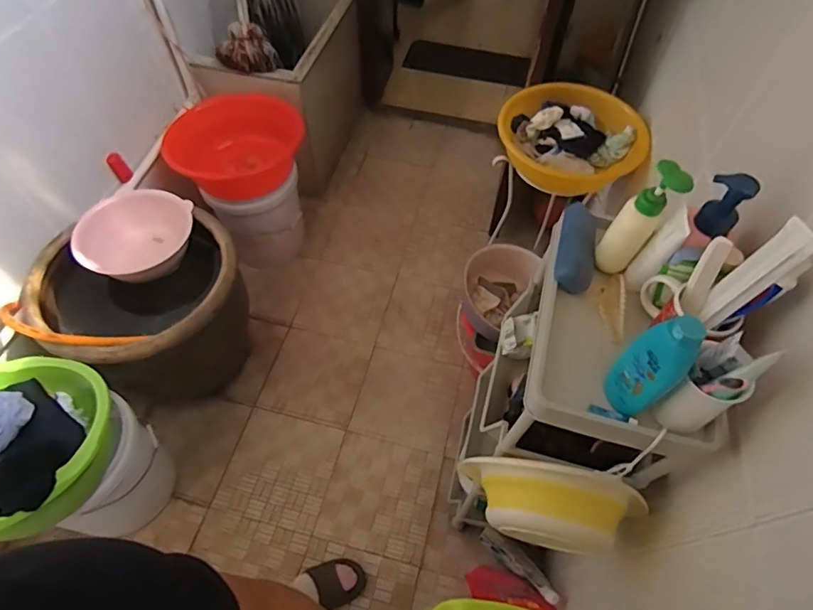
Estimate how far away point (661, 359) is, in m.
0.568
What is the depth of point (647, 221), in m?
0.665
